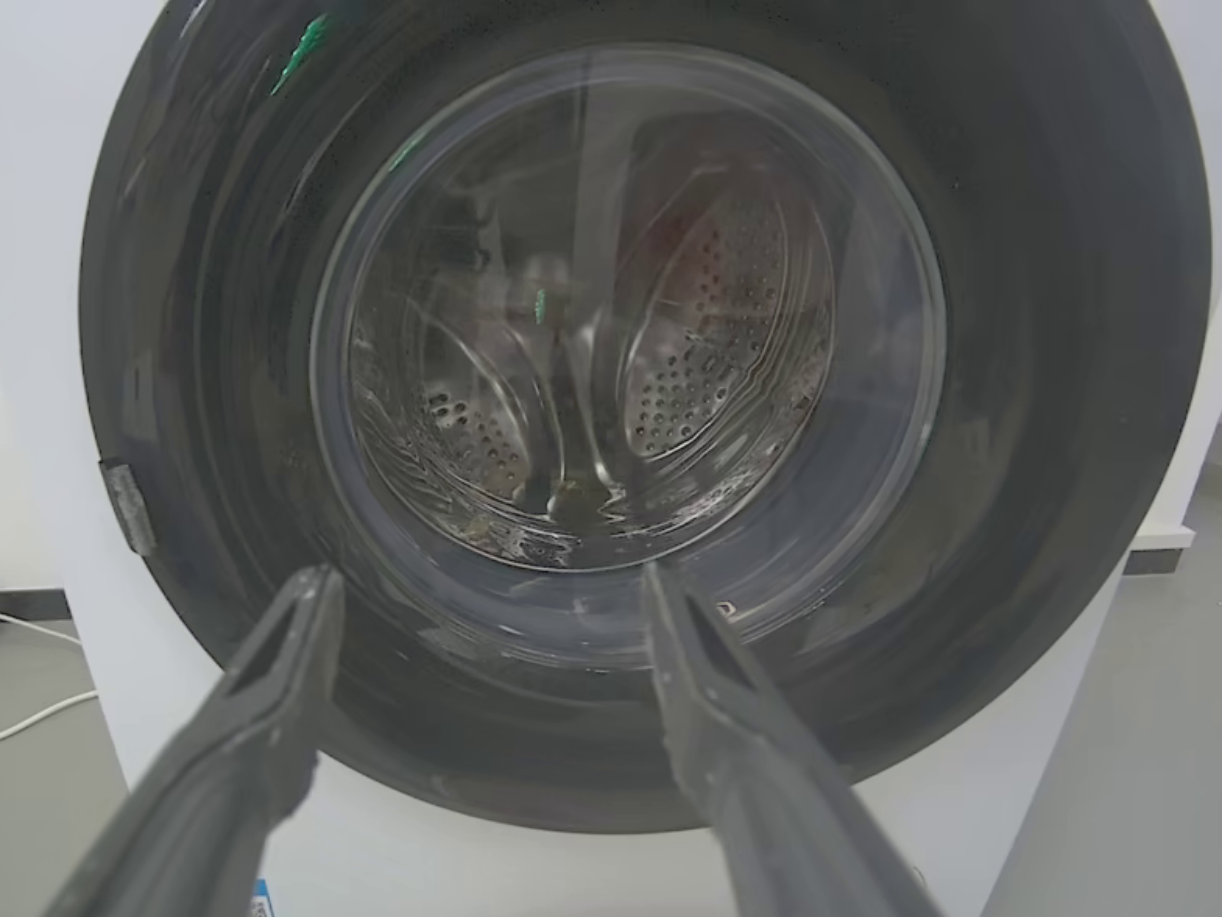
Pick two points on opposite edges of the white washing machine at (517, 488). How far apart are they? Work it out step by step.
True size ≈ 54.6 cm
Edges: (36, 488), (1157, 488)
Size in pixels = 1157 - 36 = 1121 px
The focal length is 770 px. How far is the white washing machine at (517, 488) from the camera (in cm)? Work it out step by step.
Distance from the camera = focal length · true size / size in pixels = 770 · 54.6 / 1121 = 37.5 cm
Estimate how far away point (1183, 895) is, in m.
0.654
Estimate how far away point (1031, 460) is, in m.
0.351
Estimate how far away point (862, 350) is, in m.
0.394
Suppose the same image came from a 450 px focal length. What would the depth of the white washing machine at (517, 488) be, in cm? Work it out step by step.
Distance from the camera = focal length · true size / size in pixels = 450 · 54.6 / 1121 = 21.9 cm
